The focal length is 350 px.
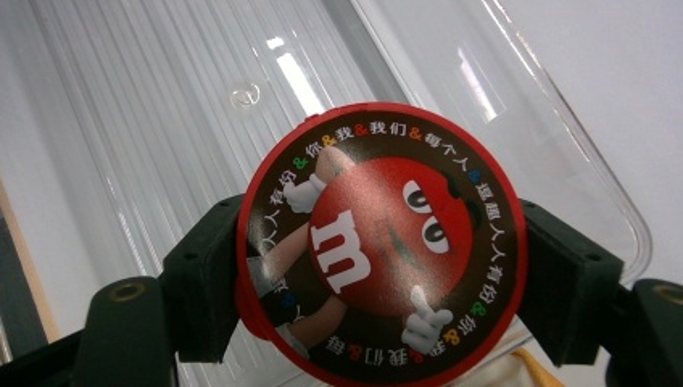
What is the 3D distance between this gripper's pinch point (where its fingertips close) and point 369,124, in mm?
45

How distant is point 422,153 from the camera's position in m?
0.071

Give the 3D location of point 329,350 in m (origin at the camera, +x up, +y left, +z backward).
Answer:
(-0.030, 0.002, -0.065)

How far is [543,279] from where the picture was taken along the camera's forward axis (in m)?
0.068

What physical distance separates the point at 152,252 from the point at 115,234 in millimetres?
19

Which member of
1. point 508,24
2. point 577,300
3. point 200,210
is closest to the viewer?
point 577,300

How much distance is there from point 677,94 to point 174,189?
263 millimetres

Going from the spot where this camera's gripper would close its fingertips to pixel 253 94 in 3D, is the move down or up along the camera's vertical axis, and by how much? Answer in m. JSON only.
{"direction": "up", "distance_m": 0.056}

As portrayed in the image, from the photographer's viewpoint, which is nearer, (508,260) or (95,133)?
(508,260)

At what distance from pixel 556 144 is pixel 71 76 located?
0.805ft

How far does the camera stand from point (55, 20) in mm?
178

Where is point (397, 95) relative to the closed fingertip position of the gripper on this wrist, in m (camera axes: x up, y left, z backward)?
(0.056, -0.020, -0.065)

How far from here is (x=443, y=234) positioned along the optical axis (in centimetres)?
6.8

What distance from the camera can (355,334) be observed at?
0.214 ft

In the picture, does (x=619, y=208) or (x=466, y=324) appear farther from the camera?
(x=619, y=208)

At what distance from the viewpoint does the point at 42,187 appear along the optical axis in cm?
16.1

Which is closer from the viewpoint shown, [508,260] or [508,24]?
[508,260]

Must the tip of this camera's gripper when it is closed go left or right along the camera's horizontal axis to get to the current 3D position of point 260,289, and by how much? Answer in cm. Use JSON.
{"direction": "left", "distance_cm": 2.4}

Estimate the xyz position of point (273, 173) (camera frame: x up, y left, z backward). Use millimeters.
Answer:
(4, 14, -71)

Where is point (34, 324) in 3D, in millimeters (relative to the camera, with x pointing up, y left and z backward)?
(-56, 131, -149)

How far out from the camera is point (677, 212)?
0.567ft

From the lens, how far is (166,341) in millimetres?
50

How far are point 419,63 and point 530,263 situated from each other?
0.451 feet

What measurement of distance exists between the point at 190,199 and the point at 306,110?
0.069 m

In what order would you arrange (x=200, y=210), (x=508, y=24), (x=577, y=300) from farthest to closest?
(x=508, y=24), (x=200, y=210), (x=577, y=300)

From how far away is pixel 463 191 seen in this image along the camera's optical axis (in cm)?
7.0

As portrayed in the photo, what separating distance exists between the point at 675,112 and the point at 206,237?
0.239 m
